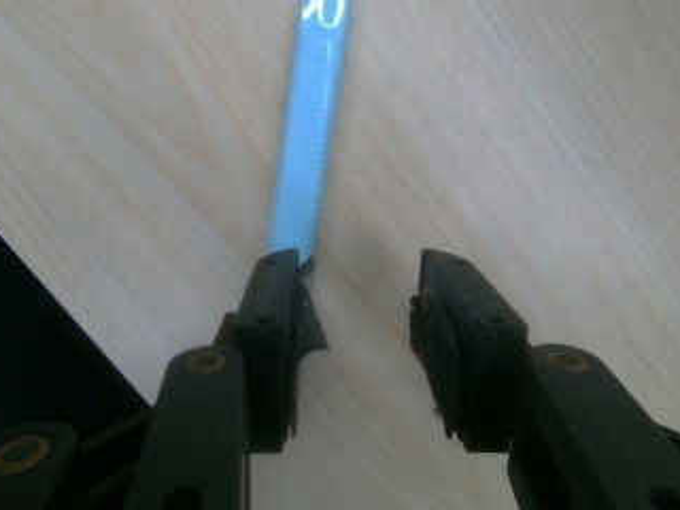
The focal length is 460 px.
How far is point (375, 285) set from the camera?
0.138 m

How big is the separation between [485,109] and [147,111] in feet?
0.305

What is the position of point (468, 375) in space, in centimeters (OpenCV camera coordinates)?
(2.1, 1.9, 7.5)

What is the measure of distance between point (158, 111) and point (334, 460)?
12.0 centimetres

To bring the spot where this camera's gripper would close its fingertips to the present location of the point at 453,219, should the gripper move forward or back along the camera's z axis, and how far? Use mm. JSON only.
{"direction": "forward", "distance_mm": 22}

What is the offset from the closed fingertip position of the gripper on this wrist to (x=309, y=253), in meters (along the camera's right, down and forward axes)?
(-0.012, -0.007, 0.018)

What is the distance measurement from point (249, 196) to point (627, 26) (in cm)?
11.1

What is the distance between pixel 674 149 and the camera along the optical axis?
13.3 cm

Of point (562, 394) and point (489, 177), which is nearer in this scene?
point (562, 394)

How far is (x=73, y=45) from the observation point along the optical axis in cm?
12.0

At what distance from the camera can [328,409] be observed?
147mm

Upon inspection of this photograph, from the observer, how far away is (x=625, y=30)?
12.6cm

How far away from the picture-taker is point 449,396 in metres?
0.081

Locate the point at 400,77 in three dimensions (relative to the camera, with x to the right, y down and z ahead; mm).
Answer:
(16, -48, 126)

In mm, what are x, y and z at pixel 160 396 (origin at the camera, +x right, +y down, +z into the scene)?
(-24, 19, 61)

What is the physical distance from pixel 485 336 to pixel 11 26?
14.0 cm

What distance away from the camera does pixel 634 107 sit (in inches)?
5.13

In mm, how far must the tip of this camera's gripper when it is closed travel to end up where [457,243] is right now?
40

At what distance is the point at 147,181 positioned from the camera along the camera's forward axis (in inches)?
5.07

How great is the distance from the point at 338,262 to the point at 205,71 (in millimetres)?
65

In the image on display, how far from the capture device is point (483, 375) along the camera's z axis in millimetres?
74

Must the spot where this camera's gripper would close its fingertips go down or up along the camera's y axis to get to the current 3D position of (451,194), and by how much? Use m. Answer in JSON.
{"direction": "up", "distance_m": 0.024}

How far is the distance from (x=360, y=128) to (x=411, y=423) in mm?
93

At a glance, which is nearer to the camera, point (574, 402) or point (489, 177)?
point (574, 402)

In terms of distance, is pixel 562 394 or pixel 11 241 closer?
pixel 562 394
